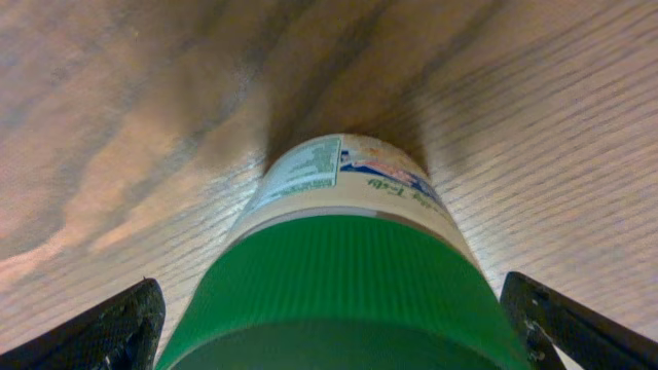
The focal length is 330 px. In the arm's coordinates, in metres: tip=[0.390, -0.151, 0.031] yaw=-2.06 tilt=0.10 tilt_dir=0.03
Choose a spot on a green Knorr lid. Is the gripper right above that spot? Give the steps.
Green Knorr lid: at (339, 292)
Spot straight below the gripper: (331, 238)
Offset right in the image ~ 0.004 m
Offset up in the image ~ 0.031 m (as if seen from straight overhead; perspective puts the point's pixel below the landing spot)
Image right, in the arm's axes = (cos(yaw), sin(yaw)) = (cos(-2.06), sin(-2.06)) = (-0.470, -0.883)
Image up, in the arm's axes = (-sin(yaw), cos(yaw)) = (0.883, -0.470)
Move = offset right * image right + offset up * image up = 0.004 * (-0.470, -0.883) + 0.031 * (0.883, -0.470) = (0.025, -0.018) m
Goal = tip + move = (0.390, -0.151) + (0.025, -0.018) = (0.415, -0.169) m
Distance to move = sqrt(0.025**2 + (-0.018)**2) = 0.031 m
Lined up (within 0.02 m)? 0.031 >= 0.02, so no
